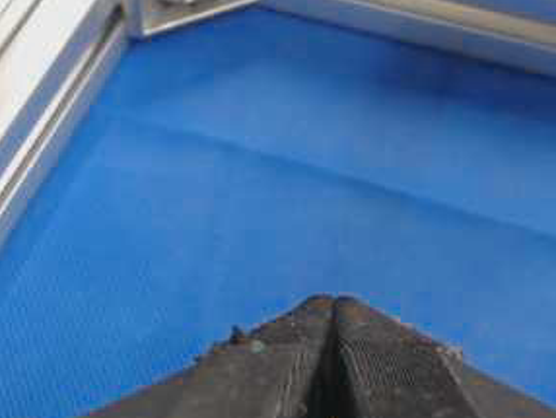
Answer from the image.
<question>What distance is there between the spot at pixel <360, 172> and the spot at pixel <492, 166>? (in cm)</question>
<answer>About 3.3 centimetres.</answer>
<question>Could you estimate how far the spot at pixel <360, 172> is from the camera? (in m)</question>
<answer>About 0.307 metres.</answer>
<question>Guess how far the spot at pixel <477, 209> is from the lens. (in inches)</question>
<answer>About 11.8 inches.</answer>
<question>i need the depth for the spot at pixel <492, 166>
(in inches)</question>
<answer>About 12.2 inches.</answer>
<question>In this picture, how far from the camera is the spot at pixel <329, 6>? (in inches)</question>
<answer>About 13.3 inches.</answer>
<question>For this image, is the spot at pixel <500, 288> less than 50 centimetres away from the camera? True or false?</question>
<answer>True.</answer>
